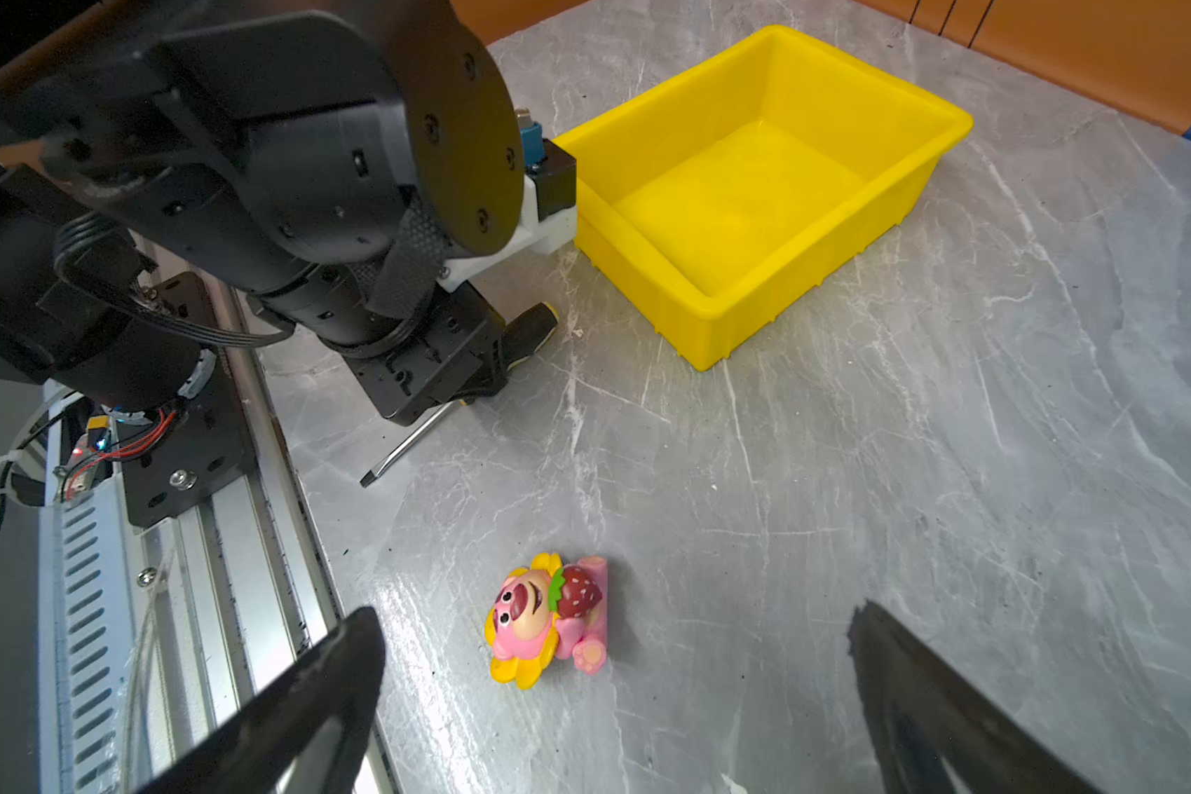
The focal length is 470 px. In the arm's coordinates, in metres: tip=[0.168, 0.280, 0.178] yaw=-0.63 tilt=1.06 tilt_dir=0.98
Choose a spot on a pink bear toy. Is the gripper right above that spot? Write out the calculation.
Pink bear toy: pixel (549, 616)
Where the gripper would land: (639, 669)
Gap right in the picture: about -0.040 m
Gap up in the picture: about 0.019 m
Picture right, in the arm's axes = (cos(yaw), sin(yaw)) = (cos(-0.63), sin(-0.63)) = (0.808, -0.589)
Picture up, in the arm's axes = (-sin(yaw), cos(yaw)) = (0.589, 0.808)
Move = gap right * picture right + gap up * picture up = -0.040 * (0.808, -0.589) + 0.019 * (0.589, 0.808) = (-0.021, 0.039) m
New position = tip + move = (0.168, 0.280) + (-0.021, 0.039) = (0.147, 0.319) m
Length of the move = sqrt((-0.021)^2 + 0.039^2) = 0.044 m
Lined up (within 0.02 m)? 0.044 >= 0.02, so no
